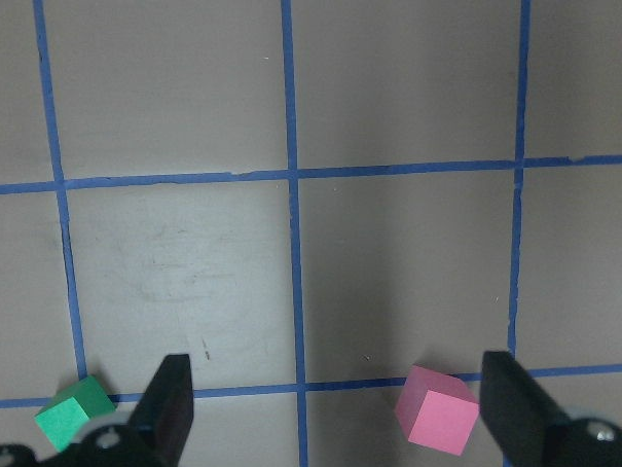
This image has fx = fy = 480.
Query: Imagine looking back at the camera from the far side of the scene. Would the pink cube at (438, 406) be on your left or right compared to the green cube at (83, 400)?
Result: Left.
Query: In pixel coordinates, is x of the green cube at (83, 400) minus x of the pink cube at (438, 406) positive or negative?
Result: Negative.
